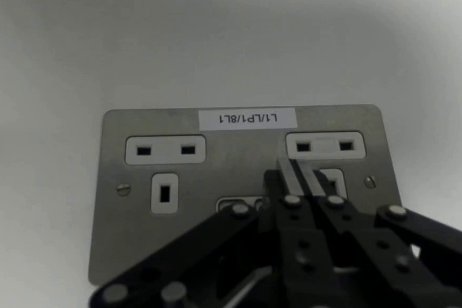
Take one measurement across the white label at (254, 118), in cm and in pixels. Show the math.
Physical size ~ 5.2 cm
Edges: (198, 120), (296, 117)
Size in the image = sqrt((296 - 198)**2 + (120 - 117)**2) = 98 px
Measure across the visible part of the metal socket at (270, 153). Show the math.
Physical size ~ 15.1 cm
Edges: (95, 199), (383, 125)
Size in the image = sqrt((383 - 95)**2 + (199 - 125)**2) = 297 px
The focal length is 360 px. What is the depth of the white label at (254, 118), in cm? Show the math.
Distance from the camera = focal length * physical size / size in the image = 360 * 5.2 / 98 = 19.1 cm
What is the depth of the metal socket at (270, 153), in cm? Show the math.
Distance from the camera = focal length * physical size / size in the image = 360 * 15.1 / 297 = 18.3 cm
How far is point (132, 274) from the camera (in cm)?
9.1
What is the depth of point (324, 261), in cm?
8.8
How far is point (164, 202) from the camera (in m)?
0.173
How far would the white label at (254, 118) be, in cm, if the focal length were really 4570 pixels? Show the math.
Distance from the camera = focal length * physical size / size in the image = 4570 * 5.2 / 98 = 242.5 cm
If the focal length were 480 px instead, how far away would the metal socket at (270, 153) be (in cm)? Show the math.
Distance from the camera = focal length * physical size / size in the image = 480 * 15.1 / 297 = 24.4 cm
